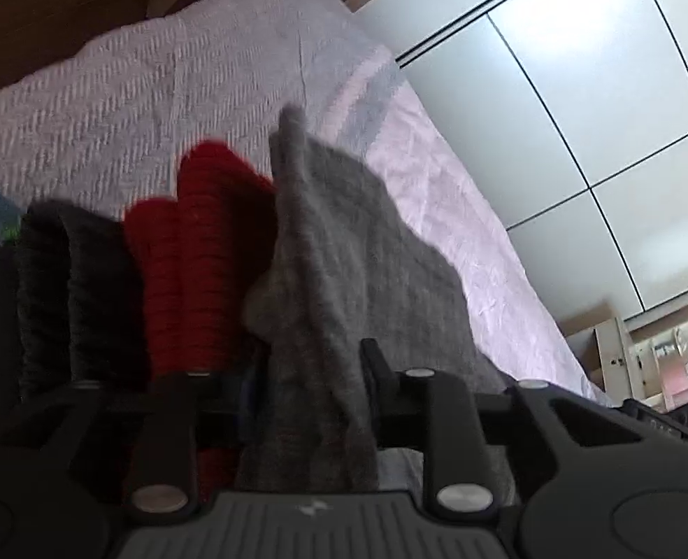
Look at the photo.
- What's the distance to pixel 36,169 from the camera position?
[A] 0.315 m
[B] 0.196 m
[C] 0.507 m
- A
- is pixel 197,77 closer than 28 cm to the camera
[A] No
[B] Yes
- A
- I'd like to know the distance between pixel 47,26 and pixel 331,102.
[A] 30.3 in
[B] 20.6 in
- A
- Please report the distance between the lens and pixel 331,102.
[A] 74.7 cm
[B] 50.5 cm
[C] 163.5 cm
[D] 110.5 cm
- A
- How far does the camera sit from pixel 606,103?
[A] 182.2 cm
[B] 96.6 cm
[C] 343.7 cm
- A
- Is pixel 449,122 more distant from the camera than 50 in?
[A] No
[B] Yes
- B
